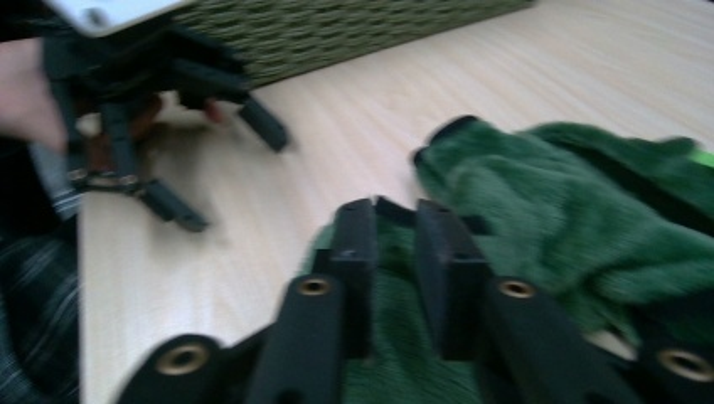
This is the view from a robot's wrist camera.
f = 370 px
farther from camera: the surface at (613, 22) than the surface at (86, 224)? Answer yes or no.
yes

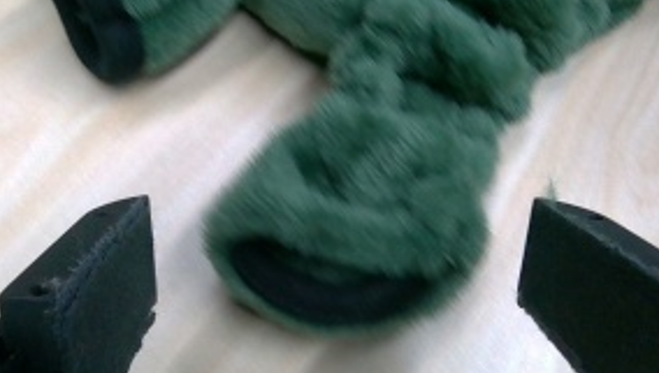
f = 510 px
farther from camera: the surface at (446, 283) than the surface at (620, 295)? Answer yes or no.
yes

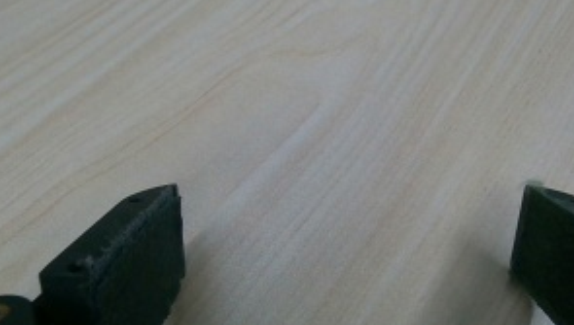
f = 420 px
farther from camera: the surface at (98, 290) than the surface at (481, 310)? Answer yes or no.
no

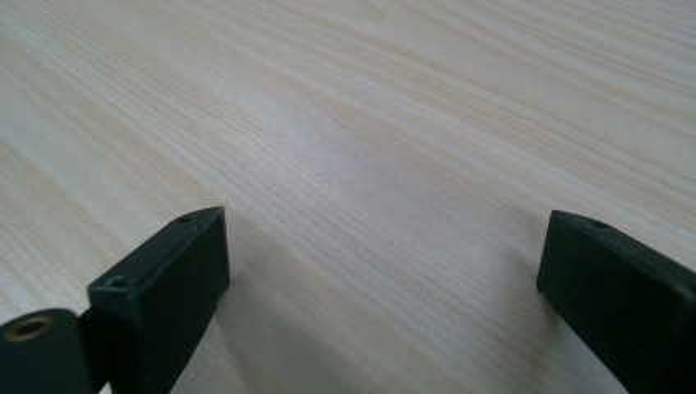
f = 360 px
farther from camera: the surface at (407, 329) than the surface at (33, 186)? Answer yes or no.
no

